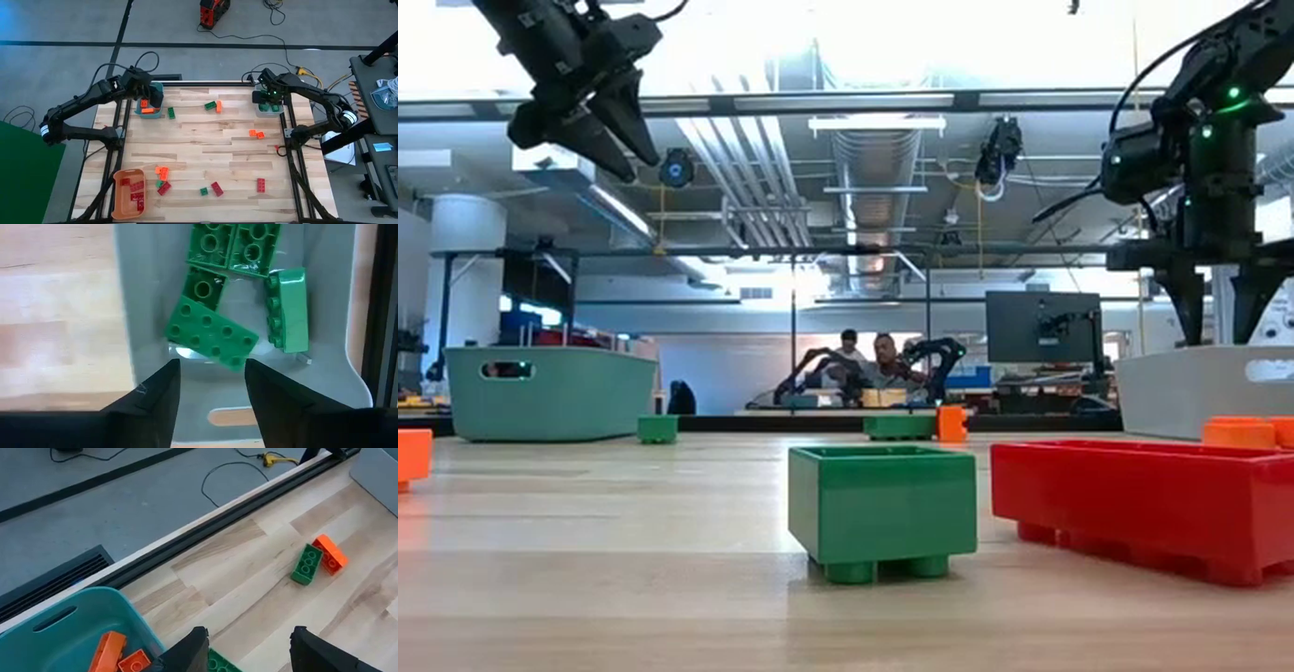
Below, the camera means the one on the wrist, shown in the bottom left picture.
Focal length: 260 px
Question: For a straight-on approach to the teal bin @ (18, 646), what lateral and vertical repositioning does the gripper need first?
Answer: Correction is 22.9 cm left and 8.8 cm down.

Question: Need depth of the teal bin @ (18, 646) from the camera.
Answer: It's 26.6 cm away.

